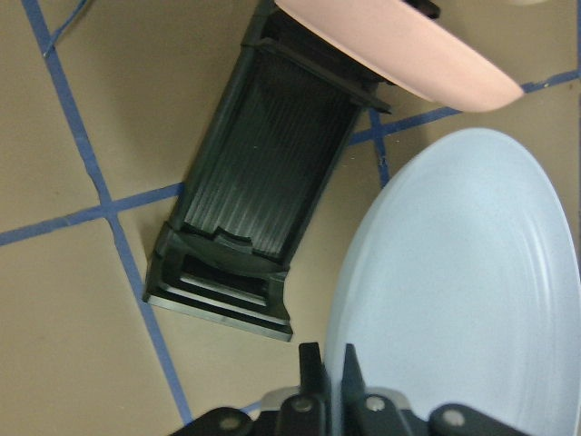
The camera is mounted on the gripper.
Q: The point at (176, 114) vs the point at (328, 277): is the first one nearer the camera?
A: yes
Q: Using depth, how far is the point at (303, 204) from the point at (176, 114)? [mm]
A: 129 mm
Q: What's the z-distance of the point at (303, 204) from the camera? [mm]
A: 371 mm
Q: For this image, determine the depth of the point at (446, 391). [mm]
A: 213 mm
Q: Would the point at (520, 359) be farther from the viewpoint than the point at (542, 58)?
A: no
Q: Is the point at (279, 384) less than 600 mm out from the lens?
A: yes
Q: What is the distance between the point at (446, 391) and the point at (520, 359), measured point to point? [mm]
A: 56 mm
